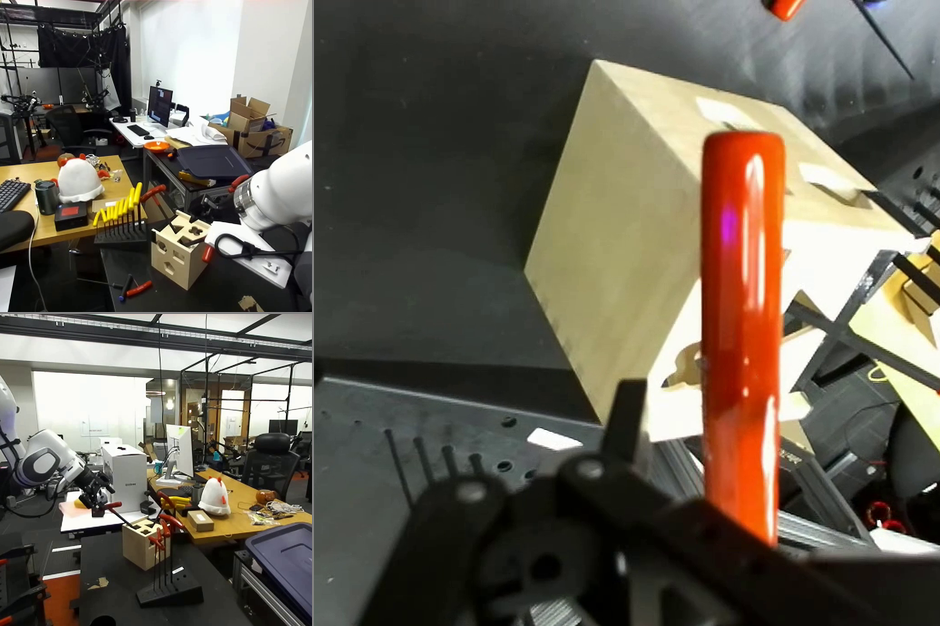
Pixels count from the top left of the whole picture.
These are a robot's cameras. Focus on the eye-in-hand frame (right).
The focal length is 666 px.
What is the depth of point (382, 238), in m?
0.35
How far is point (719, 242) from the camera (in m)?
0.15
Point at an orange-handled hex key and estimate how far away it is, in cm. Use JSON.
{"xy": [743, 317], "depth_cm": 15.3}
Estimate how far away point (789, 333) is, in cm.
38.6
